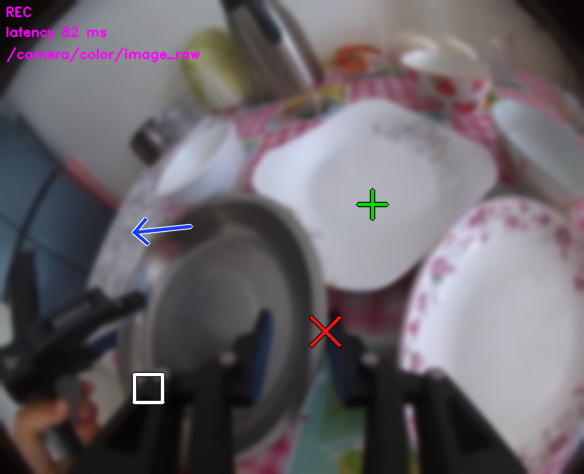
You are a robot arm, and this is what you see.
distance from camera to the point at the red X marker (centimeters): 10.7
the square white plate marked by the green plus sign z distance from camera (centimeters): 16.3
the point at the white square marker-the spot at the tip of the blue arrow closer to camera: point at the white square marker
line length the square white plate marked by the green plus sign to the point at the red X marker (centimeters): 10.5
